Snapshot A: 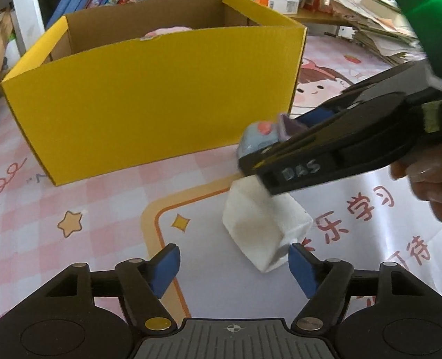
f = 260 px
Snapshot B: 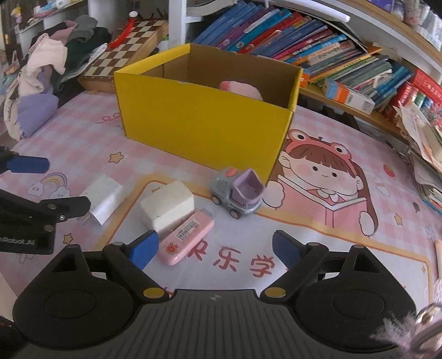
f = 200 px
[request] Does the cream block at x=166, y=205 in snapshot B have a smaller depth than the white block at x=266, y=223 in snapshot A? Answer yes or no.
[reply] No
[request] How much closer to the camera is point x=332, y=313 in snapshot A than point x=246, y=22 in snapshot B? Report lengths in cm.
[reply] 35.7
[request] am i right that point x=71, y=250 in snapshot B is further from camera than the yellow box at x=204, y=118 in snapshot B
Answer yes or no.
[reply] No
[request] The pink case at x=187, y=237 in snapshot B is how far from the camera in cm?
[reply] 19.9
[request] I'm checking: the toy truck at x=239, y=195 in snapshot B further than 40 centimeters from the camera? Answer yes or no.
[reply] No
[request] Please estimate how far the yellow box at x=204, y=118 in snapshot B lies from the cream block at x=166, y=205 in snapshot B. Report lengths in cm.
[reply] 10.6
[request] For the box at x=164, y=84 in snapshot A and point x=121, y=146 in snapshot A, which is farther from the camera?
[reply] point x=121, y=146 in snapshot A
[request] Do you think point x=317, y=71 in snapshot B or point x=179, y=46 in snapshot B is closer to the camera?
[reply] point x=179, y=46 in snapshot B
